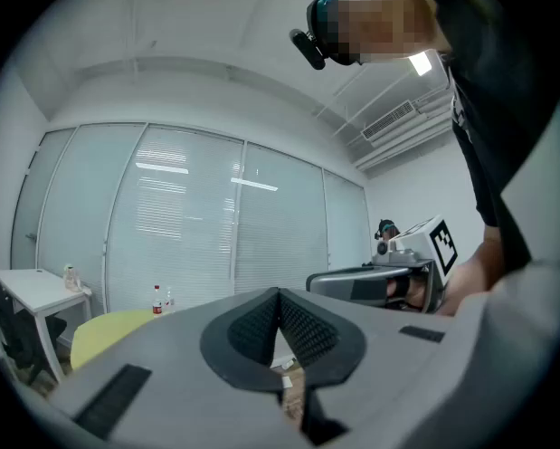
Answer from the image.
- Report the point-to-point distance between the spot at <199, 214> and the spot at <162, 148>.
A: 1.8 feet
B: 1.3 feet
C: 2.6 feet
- C: 2.6 feet
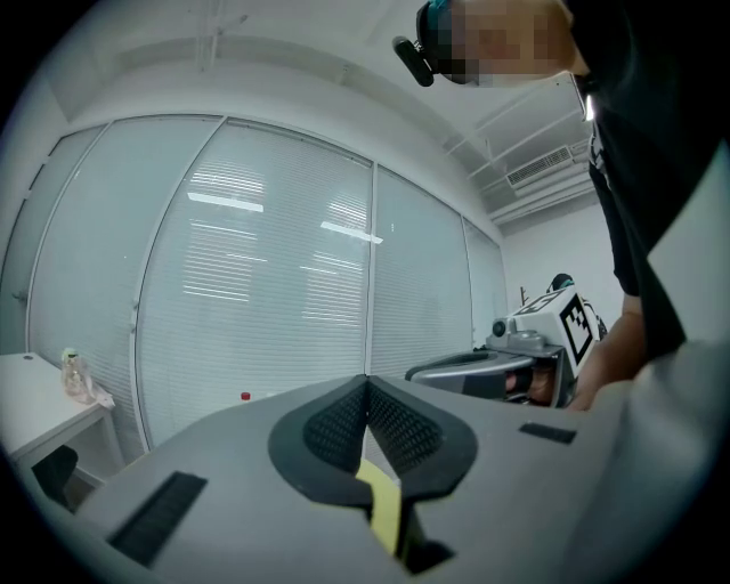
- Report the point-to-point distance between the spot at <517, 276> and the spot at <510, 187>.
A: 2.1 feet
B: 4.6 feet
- B: 4.6 feet
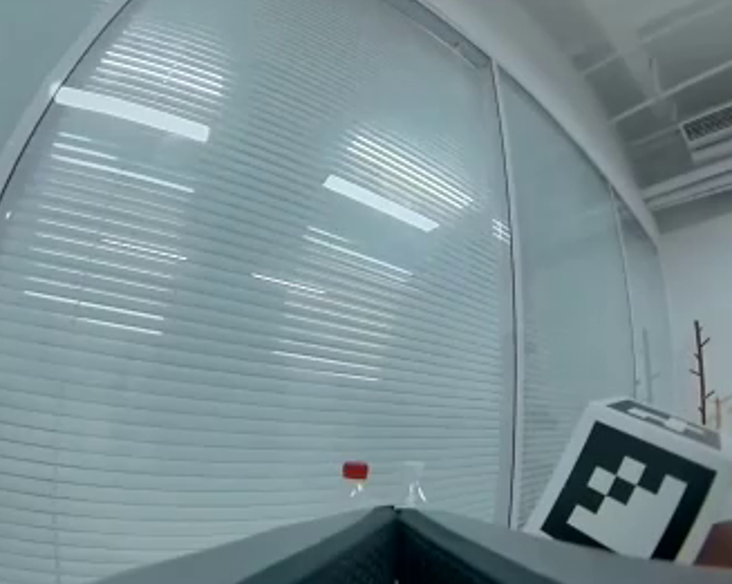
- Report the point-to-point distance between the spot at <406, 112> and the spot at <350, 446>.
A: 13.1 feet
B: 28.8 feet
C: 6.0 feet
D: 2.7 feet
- D: 2.7 feet
